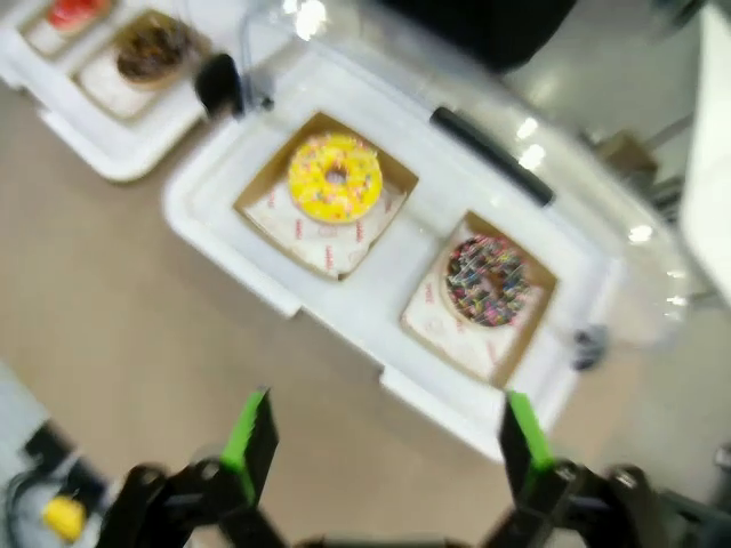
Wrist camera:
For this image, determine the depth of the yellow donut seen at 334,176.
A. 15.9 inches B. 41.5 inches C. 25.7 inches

A. 15.9 inches

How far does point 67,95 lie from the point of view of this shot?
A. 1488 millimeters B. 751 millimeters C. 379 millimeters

C. 379 millimeters

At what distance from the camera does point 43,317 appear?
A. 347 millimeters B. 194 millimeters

A. 347 millimeters

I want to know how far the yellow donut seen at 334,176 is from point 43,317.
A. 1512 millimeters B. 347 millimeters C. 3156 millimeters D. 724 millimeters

B. 347 millimeters

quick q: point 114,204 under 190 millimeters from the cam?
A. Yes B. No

B. No

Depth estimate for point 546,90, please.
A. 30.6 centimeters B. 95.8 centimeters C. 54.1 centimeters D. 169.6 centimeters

D. 169.6 centimeters

